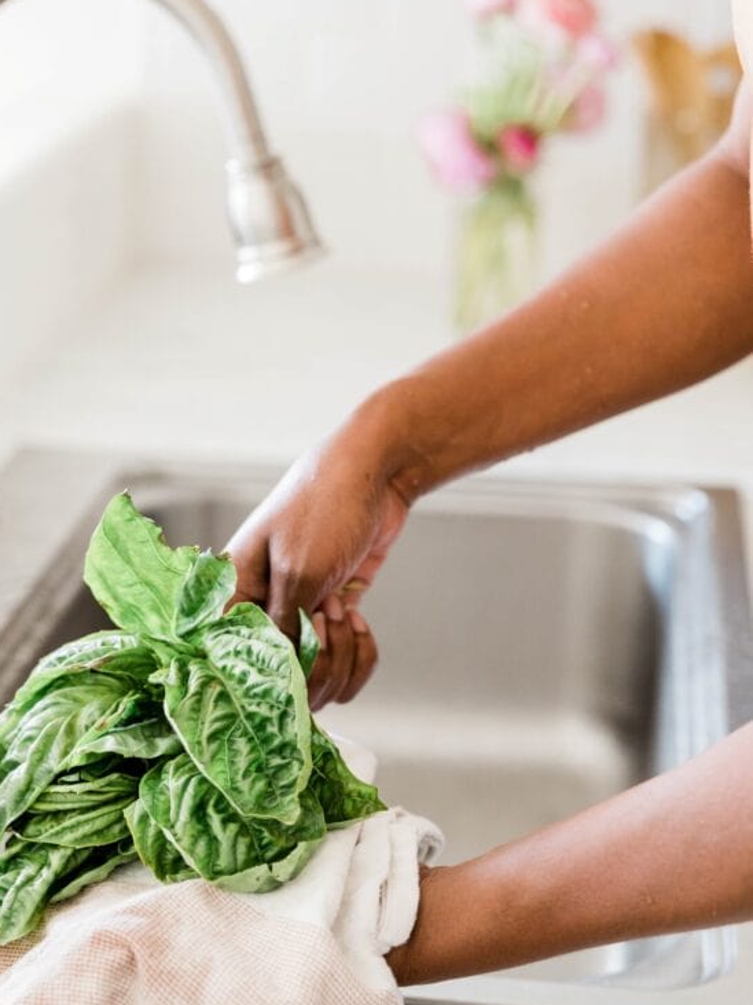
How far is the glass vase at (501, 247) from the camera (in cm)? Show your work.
Edges: (494, 183), (494, 319)
Physical size ≈ 14.8 cm
Size in pixels = 319 − 183 = 136 px
Focal length ≈ 1840 px
Depth = focal length × physical size / size in pixels = 1840 × 14.8 / 136 = 200.2 cm
